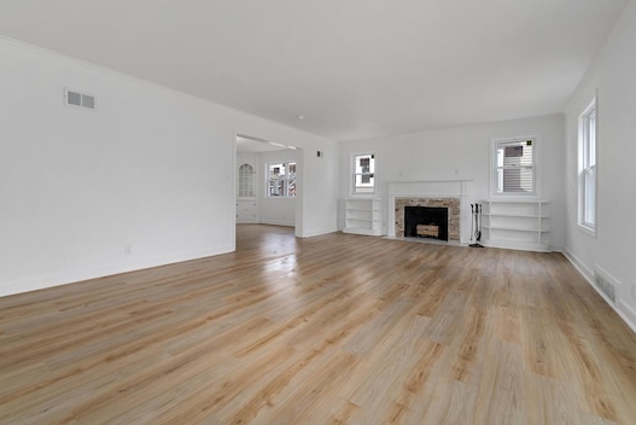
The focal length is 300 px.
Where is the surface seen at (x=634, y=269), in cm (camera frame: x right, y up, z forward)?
(250, -44, 268)

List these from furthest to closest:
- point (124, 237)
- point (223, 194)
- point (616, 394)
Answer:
1. point (223, 194)
2. point (124, 237)
3. point (616, 394)

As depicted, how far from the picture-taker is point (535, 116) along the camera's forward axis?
20.8ft

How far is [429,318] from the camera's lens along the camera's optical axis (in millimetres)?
2757

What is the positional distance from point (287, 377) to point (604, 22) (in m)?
4.02

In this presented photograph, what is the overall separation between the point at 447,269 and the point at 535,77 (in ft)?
9.42

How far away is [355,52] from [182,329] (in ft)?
10.5

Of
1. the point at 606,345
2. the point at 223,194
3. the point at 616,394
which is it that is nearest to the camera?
the point at 616,394

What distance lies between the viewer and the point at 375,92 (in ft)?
15.2

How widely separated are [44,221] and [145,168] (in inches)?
52.2

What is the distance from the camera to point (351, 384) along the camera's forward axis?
5.80ft

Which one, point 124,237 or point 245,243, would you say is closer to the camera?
point 124,237

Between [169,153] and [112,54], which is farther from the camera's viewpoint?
[169,153]

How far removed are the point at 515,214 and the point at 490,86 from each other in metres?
3.12

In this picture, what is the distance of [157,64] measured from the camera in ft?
11.3

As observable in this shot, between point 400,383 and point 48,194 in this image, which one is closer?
point 400,383

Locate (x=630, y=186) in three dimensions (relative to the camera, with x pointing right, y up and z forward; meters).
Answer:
(2.54, 0.23, 2.71)

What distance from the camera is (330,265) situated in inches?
184

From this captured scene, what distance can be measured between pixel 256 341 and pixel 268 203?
884cm

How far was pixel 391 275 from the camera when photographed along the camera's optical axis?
13.6 feet

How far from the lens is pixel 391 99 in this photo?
5010 millimetres

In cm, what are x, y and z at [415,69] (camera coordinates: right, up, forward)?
(120, 180, 381)

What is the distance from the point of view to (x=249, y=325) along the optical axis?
2476 millimetres
